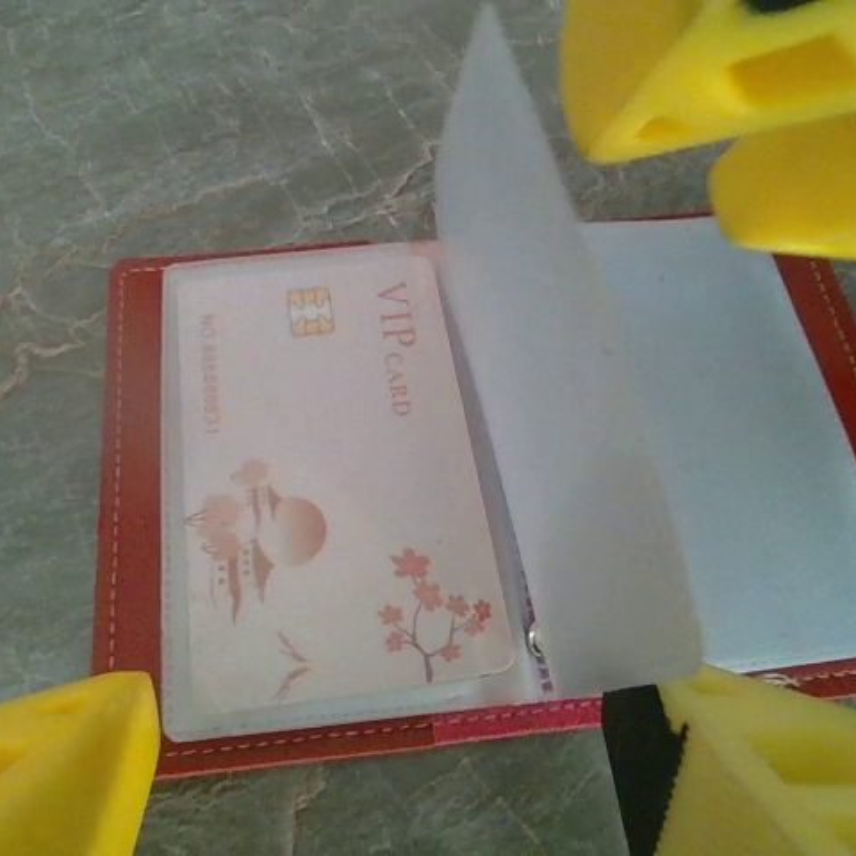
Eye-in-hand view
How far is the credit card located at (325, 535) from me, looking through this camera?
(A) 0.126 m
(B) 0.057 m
(A)
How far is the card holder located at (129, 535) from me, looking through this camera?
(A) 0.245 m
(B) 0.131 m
(B)
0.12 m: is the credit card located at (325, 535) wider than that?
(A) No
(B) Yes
(A)
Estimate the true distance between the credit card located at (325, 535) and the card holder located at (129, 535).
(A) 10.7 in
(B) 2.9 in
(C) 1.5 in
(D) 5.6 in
(C)
